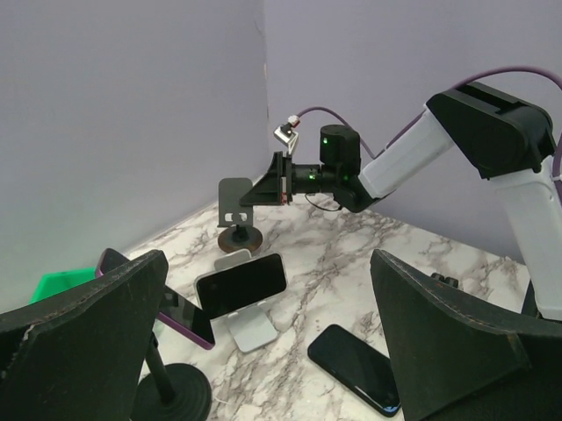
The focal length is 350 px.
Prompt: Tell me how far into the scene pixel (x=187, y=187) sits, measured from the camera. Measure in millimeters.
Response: That's 844 mm.

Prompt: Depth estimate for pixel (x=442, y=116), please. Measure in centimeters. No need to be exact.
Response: I'd say 41 cm.

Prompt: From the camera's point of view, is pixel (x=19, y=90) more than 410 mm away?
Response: yep

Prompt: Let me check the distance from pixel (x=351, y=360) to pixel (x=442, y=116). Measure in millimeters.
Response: Roughly 364 mm.

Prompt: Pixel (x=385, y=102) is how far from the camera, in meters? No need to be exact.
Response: It's 0.76 m away.

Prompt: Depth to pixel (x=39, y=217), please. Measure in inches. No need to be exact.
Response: Estimated at 24 in.

